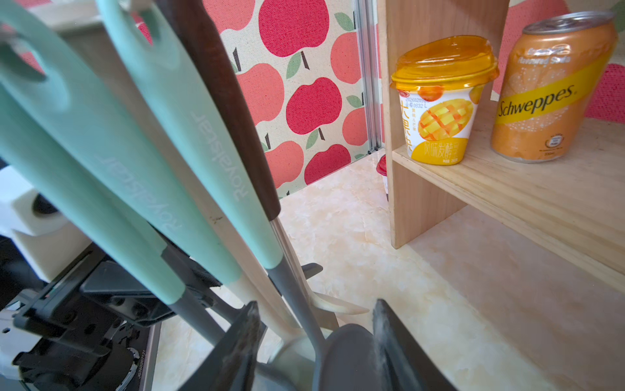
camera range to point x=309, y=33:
57 centimeters.
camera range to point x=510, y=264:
37 centimeters.
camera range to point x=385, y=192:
52 centimeters.
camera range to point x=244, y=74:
54 centimeters.
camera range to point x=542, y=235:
18 centimeters.
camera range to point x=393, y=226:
41 centimeters.
